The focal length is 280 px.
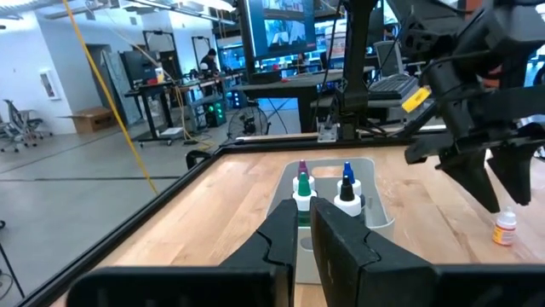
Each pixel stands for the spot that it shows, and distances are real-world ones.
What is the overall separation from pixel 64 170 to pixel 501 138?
15.852ft

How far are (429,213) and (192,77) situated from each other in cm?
523.9

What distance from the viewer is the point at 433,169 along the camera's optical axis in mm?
557

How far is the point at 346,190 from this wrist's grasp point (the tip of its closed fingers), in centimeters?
19.1

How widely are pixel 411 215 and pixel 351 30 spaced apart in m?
0.411

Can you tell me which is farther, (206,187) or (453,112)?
(206,187)

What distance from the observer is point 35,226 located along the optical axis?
2369mm

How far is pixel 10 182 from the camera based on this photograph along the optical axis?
11.951ft

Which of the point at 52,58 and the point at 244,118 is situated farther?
the point at 52,58

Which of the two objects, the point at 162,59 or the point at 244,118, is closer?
the point at 244,118

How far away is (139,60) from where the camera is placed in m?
4.302

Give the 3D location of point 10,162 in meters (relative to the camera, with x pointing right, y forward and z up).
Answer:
(-4.557, 4.713, -0.101)

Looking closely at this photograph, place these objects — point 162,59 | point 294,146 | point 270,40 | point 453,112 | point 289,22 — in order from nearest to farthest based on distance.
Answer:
point 453,112 → point 294,146 → point 270,40 → point 289,22 → point 162,59

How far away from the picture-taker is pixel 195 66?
534.6 centimetres

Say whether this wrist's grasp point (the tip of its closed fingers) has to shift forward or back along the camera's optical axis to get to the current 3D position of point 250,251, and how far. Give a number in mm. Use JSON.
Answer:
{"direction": "back", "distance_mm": 46}

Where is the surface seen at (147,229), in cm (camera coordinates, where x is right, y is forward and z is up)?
(-22.0, 47.6, -12.7)

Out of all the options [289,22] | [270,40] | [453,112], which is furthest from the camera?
[289,22]

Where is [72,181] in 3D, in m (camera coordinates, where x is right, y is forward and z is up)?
(-2.490, 3.367, -0.303)

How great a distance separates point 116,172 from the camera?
11.377 feet

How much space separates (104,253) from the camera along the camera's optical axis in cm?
41.8

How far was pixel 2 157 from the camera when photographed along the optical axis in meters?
5.131

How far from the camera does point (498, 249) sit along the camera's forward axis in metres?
0.328

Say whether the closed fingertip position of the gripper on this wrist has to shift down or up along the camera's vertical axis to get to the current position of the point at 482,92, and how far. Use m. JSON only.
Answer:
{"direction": "up", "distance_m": 0.096}

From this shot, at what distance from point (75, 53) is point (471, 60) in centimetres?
708.6

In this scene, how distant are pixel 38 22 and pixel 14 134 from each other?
87.15 inches

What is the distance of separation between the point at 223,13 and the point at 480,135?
5.766m

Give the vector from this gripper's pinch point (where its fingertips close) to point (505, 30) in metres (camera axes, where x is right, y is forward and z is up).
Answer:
(0.228, 0.172, 0.149)
